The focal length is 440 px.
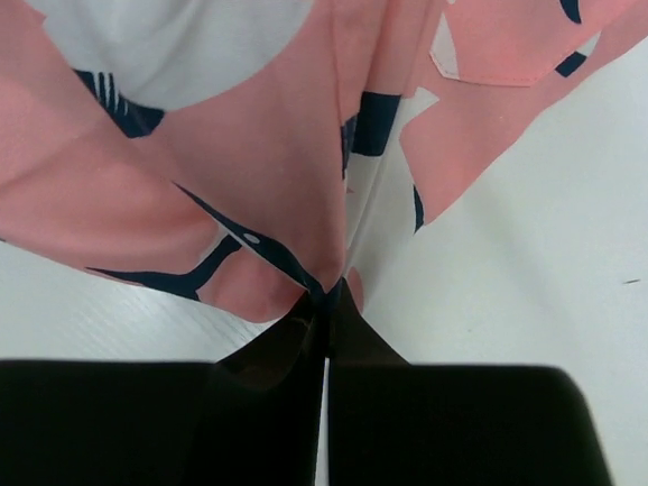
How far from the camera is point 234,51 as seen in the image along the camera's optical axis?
14.1cm

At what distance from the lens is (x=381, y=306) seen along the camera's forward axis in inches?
7.65

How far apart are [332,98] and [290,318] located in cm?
7.9

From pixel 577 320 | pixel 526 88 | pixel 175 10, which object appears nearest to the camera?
pixel 175 10

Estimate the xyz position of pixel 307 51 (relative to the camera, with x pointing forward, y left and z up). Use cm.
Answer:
(14.2, 0.5, 6.2)

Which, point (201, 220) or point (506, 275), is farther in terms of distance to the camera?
point (506, 275)

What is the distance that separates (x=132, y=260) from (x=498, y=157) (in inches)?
5.69

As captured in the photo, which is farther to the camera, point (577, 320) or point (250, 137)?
point (577, 320)

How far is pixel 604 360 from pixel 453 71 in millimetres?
195

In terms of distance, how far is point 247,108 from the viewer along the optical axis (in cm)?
14.7

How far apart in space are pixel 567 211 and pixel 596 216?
0.059 feet

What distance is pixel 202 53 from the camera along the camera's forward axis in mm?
140

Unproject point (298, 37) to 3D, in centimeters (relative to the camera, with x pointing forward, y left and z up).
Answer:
(14.0, 0.8, 6.5)

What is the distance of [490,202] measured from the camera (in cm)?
18.5

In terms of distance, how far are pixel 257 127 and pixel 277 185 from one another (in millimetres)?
21

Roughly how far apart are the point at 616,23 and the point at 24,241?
22.7 centimetres

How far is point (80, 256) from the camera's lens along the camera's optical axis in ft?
0.501

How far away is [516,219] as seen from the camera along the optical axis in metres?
0.192

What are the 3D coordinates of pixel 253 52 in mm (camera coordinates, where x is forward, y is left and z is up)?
(141, 23, 61)

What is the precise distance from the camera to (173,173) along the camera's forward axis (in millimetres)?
150

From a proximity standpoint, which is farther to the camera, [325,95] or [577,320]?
[577,320]

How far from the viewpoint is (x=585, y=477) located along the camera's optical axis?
0.096ft

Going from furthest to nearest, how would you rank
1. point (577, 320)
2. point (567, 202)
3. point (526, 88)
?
1. point (577, 320)
2. point (567, 202)
3. point (526, 88)
